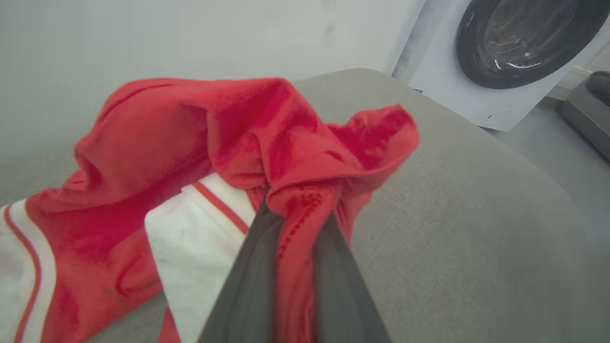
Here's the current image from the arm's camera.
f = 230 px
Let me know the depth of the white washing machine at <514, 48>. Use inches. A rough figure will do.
33
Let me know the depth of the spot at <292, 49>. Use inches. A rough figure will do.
24
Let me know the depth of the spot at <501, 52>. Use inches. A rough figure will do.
32
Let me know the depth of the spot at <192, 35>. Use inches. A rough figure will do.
17
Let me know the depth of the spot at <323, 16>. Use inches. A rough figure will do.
24
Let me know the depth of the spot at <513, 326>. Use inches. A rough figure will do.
8
